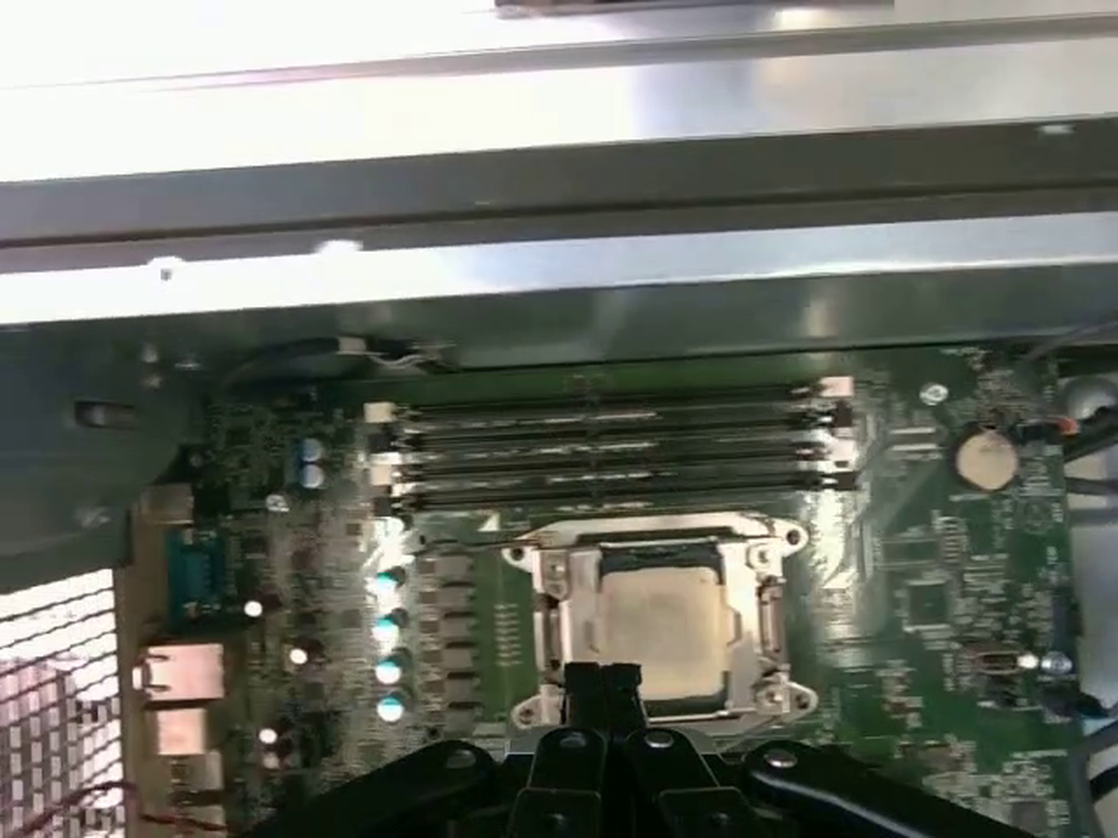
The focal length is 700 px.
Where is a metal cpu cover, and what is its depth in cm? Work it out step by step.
Location: (676, 594)
Opposite edges: (537, 635), (783, 621)
Size in pixels = √((783 − 537)² + (635 − 621)²) = 246 px
Real size ≈ 8.2 cm
Depth = focal length × real size ÷ size in pixels = 700 × 8.2 ÷ 246 = 23.3 cm
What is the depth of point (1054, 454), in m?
0.237
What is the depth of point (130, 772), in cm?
20.1
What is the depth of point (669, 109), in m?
0.267
